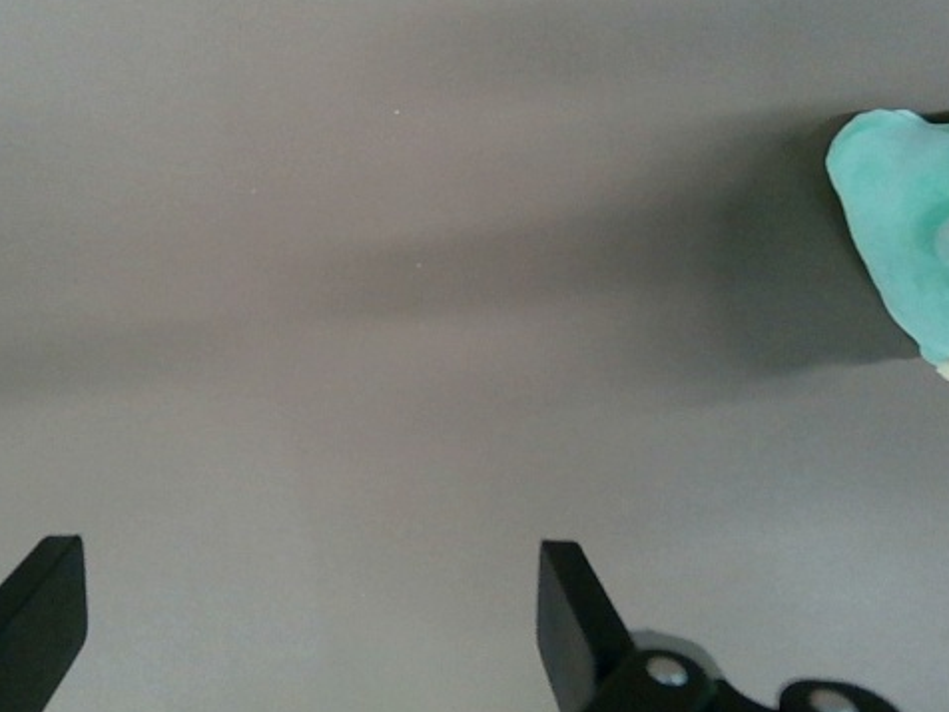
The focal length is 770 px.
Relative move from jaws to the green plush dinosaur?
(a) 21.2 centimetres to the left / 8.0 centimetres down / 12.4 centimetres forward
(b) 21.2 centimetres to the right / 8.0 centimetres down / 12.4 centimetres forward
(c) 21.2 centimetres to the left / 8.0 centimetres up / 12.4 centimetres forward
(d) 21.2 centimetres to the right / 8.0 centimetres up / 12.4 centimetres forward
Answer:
(d)
